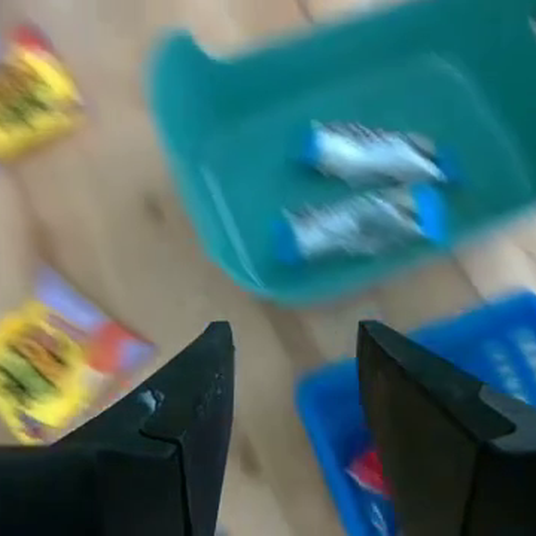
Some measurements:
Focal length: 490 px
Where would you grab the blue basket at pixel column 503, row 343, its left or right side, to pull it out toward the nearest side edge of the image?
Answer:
Right
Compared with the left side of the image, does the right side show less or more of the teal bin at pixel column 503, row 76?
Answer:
More
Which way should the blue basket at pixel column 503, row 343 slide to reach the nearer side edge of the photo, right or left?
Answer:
Right
